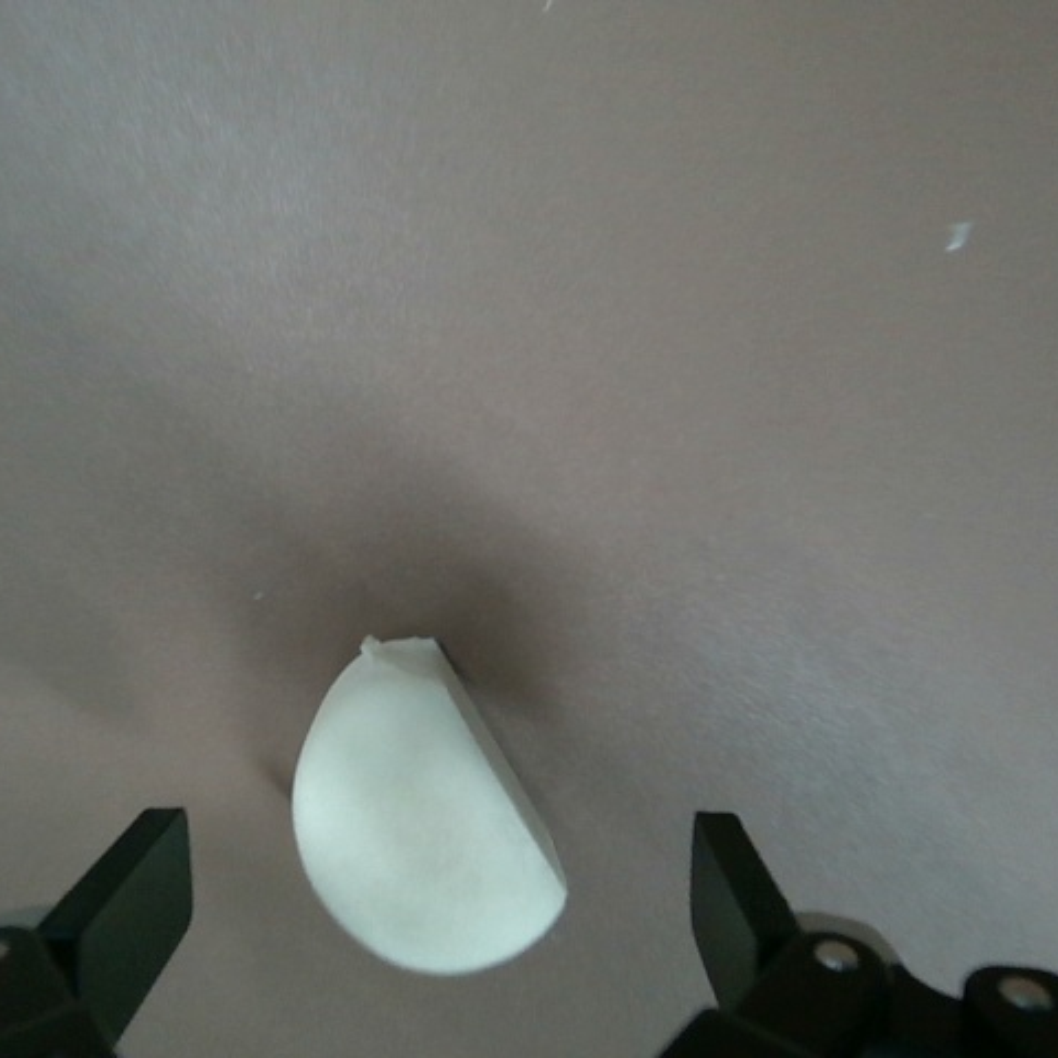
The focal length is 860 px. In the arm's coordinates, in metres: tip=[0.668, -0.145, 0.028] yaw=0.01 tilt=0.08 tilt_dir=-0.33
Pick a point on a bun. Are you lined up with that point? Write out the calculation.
Bun: pixel (424, 812)
Spot straight below the gripper: (440, 856)
Offset right in the picture ~ -0.003 m
Offset up in the picture ~ 0.009 m
Picture right, in the arm's axes = (cos(yaw), sin(yaw)) = (cos(0.01), sin(0.01)) = (1.000, 0.010)
Picture up, in the arm's axes = (-sin(yaw), cos(yaw)) = (-0.010, 1.000)
Move = offset right * picture right + offset up * picture up = -0.003 * (1.000, 0.010) + 0.009 * (-0.010, 1.000) = (-0.003, 0.009) m
New position = tip + move = (0.668, -0.145) + (-0.003, 0.009) = (0.665, -0.136) m
Length of the move = sqrt((-0.003)**2 + 0.009**2) = 0.009 m
Lined up (within 0.02 m)? 0.009 < 0.02, so yes
